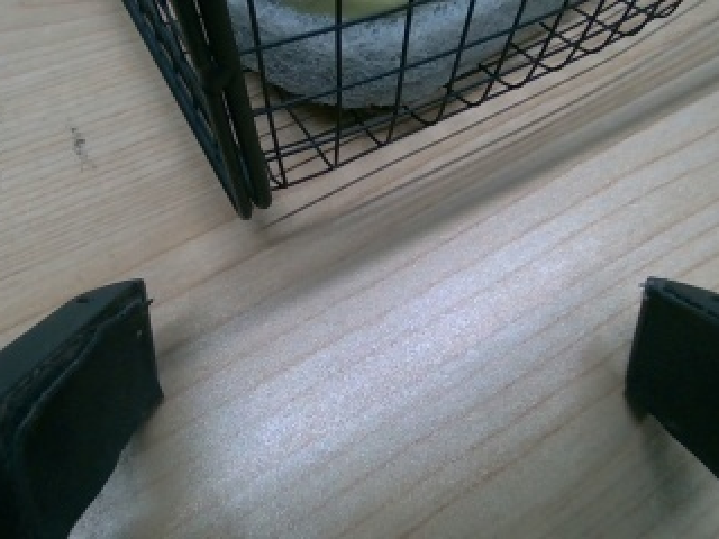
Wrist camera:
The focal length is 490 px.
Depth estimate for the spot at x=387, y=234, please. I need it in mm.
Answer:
The depth is 113 millimetres.
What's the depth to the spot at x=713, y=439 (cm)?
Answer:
7.4 centimetres from the camera.
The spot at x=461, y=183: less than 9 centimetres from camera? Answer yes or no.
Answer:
no
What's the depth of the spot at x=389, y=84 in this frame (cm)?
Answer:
It's roughly 11.2 centimetres from the lens.
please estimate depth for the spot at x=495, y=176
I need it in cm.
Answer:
The depth is 12.1 centimetres.
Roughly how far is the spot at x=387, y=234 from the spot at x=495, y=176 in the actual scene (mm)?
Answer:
I get 32 millimetres.
